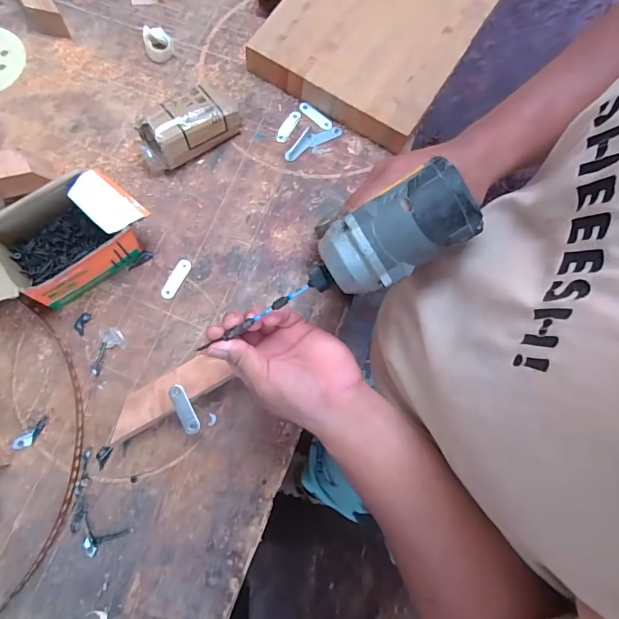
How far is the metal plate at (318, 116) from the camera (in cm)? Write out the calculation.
Edge pixels: (299, 104), (331, 128)
Real span ~ 5.7 cm
Span in the image = sqrt((331 - 299)**2 + (128 - 104)**2) = 40 px
Focal length ~ 410 px
Depth = focal length * real span / span in the image = 410 * 5.7 / 40 = 58.4 cm
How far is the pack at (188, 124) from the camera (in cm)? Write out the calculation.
Edge pixels: (141, 153), (232, 103)
Real span ~ 14.0 cm
Span in the image = sqrt((232 - 141)**2 + (153 - 103)**2) = 104 px
Depth = focal length * real span / span in the image = 410 * 14.0 / 104 = 55.2 cm
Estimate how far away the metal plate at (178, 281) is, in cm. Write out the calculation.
Edge pixels: (188, 260), (163, 298)
Real span ~ 5.8 cm
Span in the image = sqrt((188 - 163)**2 + (298 - 260)**2) = 45 px
Depth = focal length * real span / span in the image = 410 * 5.8 / 45 = 52.8 cm
